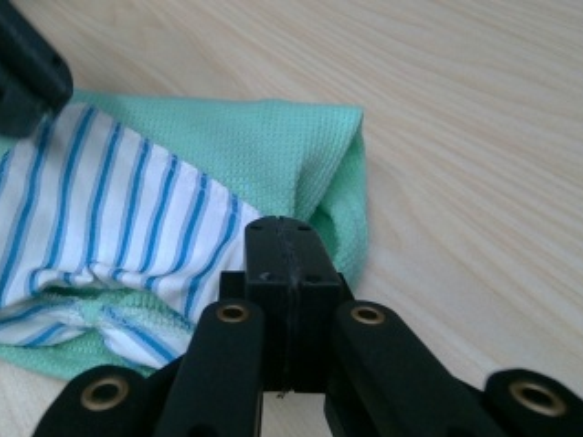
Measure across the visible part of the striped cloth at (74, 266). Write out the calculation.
Physical size ≈ 8.9 cm
Edge pixels: (28, 345), (150, 141)
Size in the image = sqrt((150 - 28)^2 + (345 - 141)^2) = 238 px
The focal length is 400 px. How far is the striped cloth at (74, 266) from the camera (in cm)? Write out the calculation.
Depth = focal length * physical size / size in the image = 400 * 8.9 / 238 = 15.0 cm
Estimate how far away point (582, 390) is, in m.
0.13
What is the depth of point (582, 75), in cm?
21.0
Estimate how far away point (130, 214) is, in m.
0.15
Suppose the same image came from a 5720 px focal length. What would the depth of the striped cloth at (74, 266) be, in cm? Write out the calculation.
Depth = focal length * physical size / size in the image = 5720 * 8.9 / 238 = 213.9 cm
